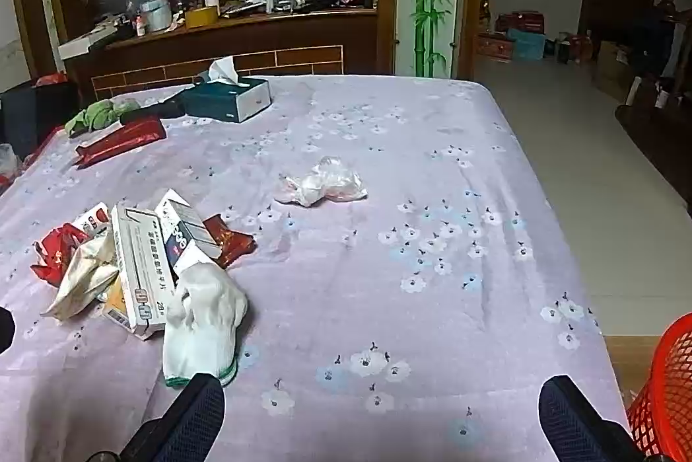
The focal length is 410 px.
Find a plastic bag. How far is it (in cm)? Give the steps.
Position in the image: (333, 181)
Opposite edges: (278, 187), (359, 175)
Span in pixels = √((359 - 278)² + (187 - 175)²) = 82 px
Real span ≈ 9.2 cm
Distance from the camera = focal length × real span / span in pixels = 410 × 9.2 / 82 = 46.0 cm
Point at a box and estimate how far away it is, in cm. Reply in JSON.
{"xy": [138, 234], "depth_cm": 31.4}
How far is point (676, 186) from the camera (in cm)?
196.8
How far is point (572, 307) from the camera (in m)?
0.331
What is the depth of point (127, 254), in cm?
29.4
